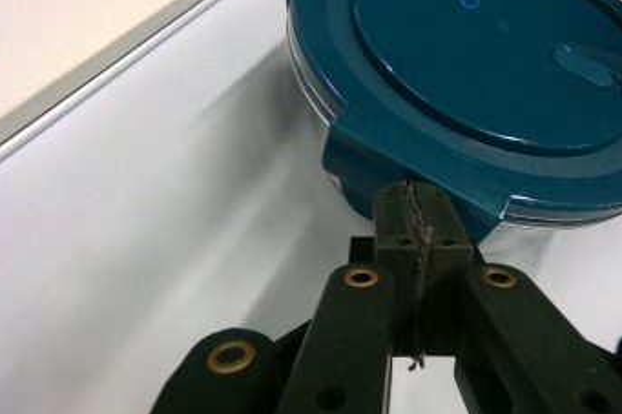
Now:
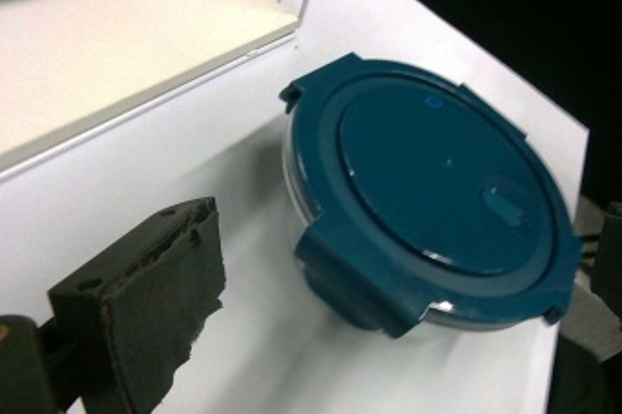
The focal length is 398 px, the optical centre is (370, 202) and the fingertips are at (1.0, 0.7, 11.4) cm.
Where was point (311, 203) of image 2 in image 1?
[333, 100]
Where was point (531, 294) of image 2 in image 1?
out of view
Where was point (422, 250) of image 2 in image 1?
[486, 132]
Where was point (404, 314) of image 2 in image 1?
[478, 213]
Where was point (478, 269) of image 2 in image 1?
[567, 144]
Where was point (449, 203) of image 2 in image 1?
[512, 68]
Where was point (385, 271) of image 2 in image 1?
[442, 164]
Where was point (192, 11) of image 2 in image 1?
out of view
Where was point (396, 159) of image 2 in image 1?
[431, 28]
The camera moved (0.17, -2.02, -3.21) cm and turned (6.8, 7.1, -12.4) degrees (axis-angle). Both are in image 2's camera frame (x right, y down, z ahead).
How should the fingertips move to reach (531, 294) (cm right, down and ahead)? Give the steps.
In image 1: out of view, so can't triangulate
Estimated depth ≈ 15.8 cm
Right of the camera = (x − centre x) × depth / focal length = (531 − 370) × 15.8 / 398 = 6.4 cm
Down from the camera = (y − centre y) × depth / focal length = (294 − 202) × 15.8 / 398 = 3.7 cm
From the fingertips = (right, down, depth) − fingertips = (6.4, 3.7, 15.8) − (1.0, 0.7, 11.4) = (5.4, 3.0, 4.4) cm
Between the fingers? no
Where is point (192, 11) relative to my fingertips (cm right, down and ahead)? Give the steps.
In image 1: out of view, so can't triangulate
Estimated depth ≈ 25.4 cm
Right of the camera ≈ -11.5 cm
Down from the camera ≈ -12.3 cm
From the fingertips = (right, down, depth) − fingertips = (-11.5, -12.3, 25.4) − (1.0, 0.7, 11.4) = (-12.5, -13.0, 14.0) cm
Between the fingers? no
